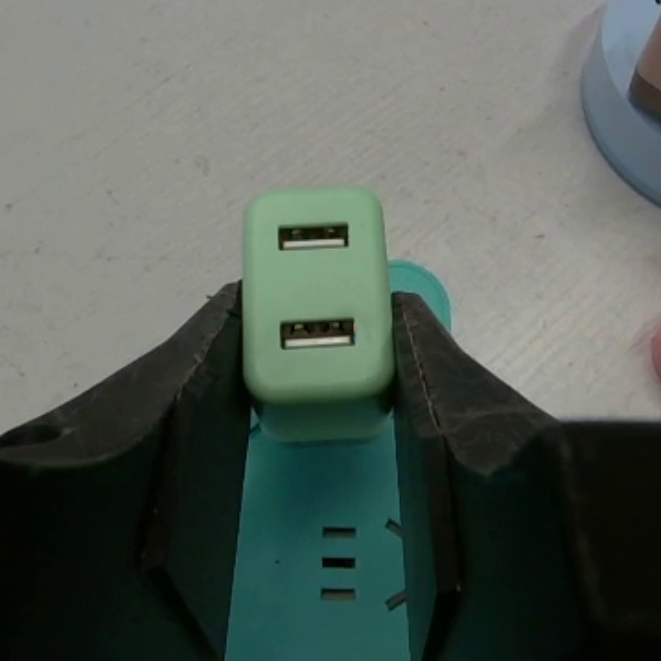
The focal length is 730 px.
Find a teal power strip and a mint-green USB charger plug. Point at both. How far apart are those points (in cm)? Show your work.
Teal power strip: pixel (319, 556), depth ≈ 16.1 cm
Mint-green USB charger plug: pixel (319, 350), depth ≈ 11.9 cm
Offset in the image plane ≈ 5.4 cm
Depth offset = 16.1 − 11.9 = 4.2 cm
Straight-line distance = √(offset in the image plane² + depth offset²) = √(5.4² + 4.2²) = 6.8 cm
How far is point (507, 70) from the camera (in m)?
0.258
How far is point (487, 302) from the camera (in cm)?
22.1
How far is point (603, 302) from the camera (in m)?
0.218
